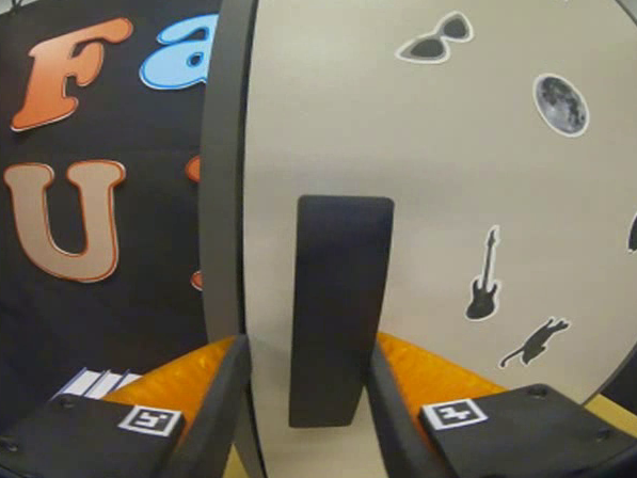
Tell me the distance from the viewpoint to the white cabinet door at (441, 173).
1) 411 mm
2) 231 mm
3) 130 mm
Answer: 3
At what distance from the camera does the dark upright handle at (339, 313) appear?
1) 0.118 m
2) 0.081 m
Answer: 1
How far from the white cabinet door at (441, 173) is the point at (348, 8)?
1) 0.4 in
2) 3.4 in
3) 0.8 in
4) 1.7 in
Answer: 2
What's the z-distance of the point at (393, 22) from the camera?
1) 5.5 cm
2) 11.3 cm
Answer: 2
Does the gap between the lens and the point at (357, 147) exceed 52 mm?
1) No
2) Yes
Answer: 2
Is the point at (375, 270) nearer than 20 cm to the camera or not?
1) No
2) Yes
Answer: 2
